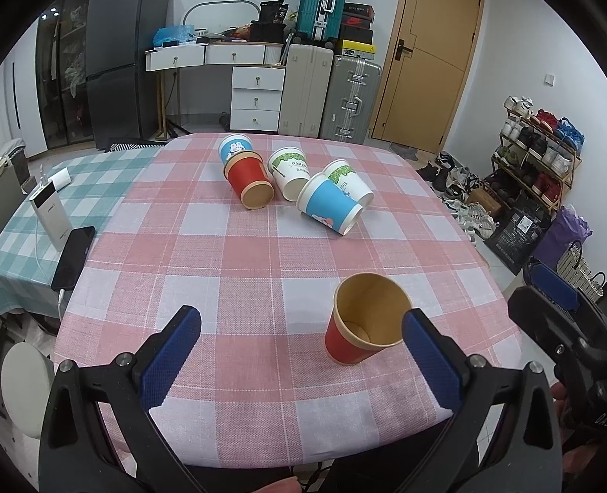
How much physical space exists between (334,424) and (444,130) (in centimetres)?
296.1

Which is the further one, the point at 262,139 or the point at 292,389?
the point at 262,139

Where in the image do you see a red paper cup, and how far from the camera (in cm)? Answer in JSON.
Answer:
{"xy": [362, 322], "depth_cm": 25.7}

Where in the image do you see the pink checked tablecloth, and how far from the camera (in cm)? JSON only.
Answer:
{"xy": [228, 251], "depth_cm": 31.8}

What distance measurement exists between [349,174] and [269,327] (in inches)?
11.14

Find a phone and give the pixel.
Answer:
(73,257)

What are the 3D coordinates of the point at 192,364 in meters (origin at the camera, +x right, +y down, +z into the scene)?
(-0.112, 0.120, 0.206)

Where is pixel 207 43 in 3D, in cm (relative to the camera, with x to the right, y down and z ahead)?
(-61.8, -130.1, 104.8)

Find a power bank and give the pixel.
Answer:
(47,211)

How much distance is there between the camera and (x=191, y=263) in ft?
0.961

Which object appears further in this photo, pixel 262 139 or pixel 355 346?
pixel 262 139

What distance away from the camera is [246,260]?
313 mm

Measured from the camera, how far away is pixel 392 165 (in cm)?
62.9

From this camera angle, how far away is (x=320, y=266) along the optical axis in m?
0.327

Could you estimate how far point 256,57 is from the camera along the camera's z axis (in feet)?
3.927

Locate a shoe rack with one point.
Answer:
[538, 157]

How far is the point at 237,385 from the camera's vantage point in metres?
0.201

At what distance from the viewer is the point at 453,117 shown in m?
2.069

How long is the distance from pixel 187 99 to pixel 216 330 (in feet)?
7.246

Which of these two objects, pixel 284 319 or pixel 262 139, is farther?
pixel 262 139

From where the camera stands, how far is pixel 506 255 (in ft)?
3.719

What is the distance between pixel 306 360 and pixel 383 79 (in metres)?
2.392
